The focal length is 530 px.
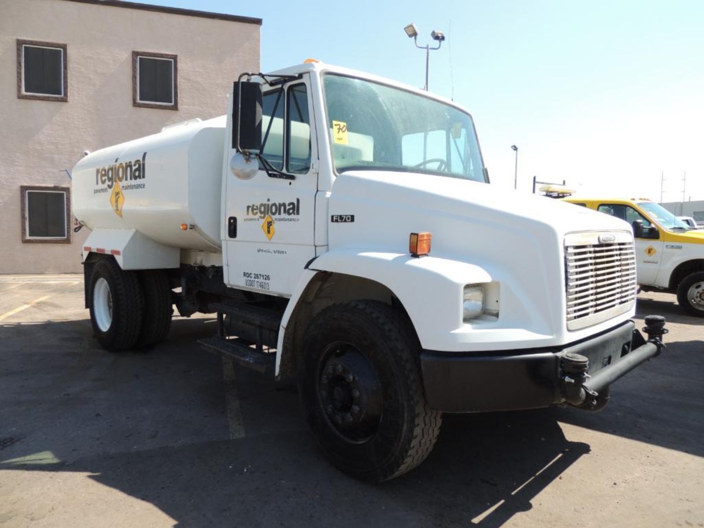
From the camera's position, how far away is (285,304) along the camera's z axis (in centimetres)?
455

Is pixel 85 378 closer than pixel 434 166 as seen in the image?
No

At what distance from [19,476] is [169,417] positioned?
3.84ft

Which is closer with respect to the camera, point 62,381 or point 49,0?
point 62,381

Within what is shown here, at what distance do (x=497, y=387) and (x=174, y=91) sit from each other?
595 inches

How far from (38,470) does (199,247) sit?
2575 mm

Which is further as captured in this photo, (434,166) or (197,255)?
(197,255)

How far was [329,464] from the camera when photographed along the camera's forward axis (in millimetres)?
3498

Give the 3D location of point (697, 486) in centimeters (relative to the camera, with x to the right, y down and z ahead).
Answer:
(215, 138, 328)

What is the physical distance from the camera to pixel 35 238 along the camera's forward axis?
572 inches

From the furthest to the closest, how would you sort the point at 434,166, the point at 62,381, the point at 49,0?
the point at 49,0 → the point at 62,381 → the point at 434,166

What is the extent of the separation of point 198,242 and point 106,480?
2.46 meters

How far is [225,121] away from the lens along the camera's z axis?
5.04 metres

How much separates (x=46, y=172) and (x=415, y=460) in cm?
1510

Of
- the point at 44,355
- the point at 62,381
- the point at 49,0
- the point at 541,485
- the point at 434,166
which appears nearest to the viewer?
the point at 541,485

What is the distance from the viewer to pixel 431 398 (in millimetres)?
2801

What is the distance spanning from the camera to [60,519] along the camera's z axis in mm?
2879

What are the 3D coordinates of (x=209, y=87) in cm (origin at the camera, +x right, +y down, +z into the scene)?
(-426, -531, 1580)

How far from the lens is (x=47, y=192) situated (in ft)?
48.3

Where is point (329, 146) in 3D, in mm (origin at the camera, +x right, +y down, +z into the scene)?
(-153, -811, 3625)

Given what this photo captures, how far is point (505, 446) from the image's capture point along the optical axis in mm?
3840

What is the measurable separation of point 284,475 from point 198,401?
1.68 meters

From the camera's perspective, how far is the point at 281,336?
12.2ft
